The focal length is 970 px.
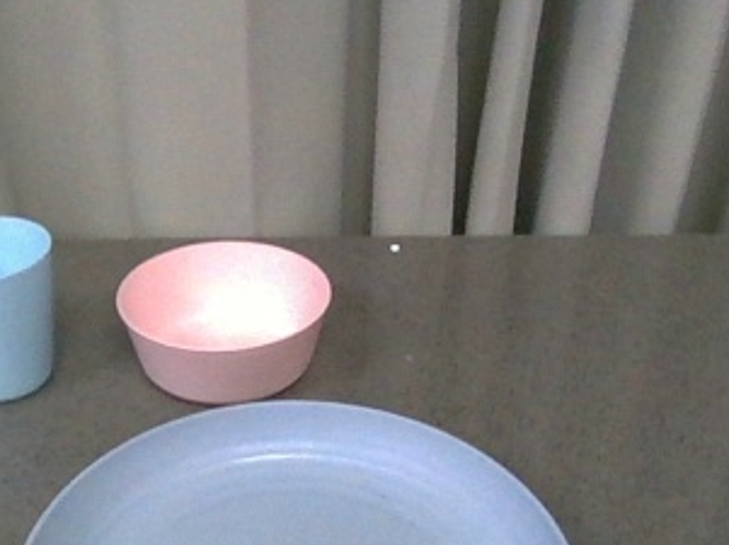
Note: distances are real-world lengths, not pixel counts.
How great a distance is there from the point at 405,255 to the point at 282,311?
0.141 metres

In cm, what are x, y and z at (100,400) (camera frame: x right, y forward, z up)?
(-14.6, 51.8, -7.1)

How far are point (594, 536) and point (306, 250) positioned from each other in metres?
0.318

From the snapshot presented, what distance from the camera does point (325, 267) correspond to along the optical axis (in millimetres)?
669

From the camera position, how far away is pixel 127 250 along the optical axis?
0.680 meters

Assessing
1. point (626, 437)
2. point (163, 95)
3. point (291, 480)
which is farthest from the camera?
point (163, 95)

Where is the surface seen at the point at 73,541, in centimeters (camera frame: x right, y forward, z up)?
(-12.4, 39.3, -11.4)

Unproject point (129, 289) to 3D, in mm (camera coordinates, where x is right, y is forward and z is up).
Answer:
(-134, 541, -10)

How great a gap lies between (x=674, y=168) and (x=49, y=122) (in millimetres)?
445

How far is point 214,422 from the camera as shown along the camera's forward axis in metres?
0.459

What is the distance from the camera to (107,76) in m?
0.660

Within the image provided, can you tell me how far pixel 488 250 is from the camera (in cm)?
70.3

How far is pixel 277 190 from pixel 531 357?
0.227m

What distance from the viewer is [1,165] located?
671 mm

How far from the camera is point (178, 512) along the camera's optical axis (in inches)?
16.89

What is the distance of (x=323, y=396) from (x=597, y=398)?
15.1cm

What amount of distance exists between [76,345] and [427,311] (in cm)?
22.0

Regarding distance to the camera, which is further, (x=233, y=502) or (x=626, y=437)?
(x=626, y=437)

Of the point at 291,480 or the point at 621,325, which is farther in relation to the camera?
the point at 621,325

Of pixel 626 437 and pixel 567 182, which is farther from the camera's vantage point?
pixel 567 182

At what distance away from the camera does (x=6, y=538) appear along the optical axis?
420 mm

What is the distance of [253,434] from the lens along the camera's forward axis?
1.520 feet

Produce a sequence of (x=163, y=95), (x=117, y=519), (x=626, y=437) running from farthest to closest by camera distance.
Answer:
(x=163, y=95) → (x=626, y=437) → (x=117, y=519)
